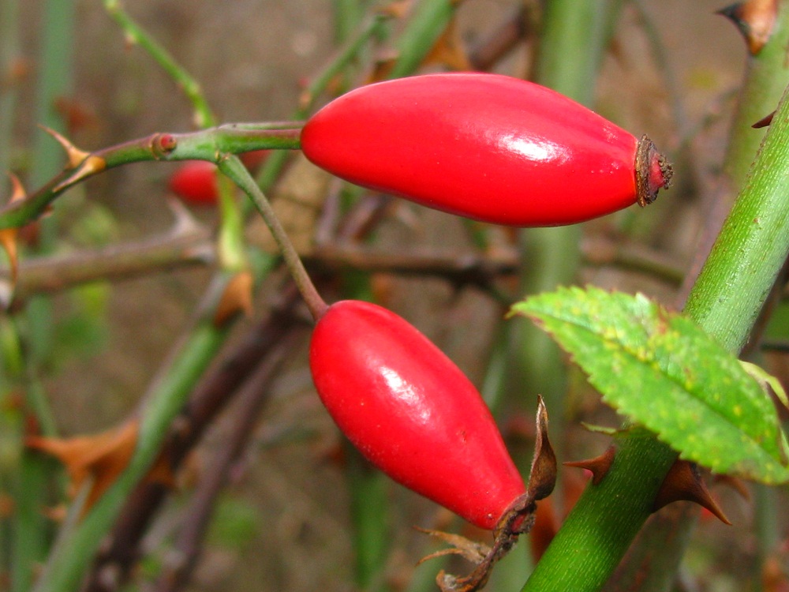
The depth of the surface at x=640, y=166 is 8.2 centimeters.
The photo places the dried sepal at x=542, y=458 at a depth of 8.0 centimeters.
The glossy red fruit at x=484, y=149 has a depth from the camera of 8.1 centimeters.
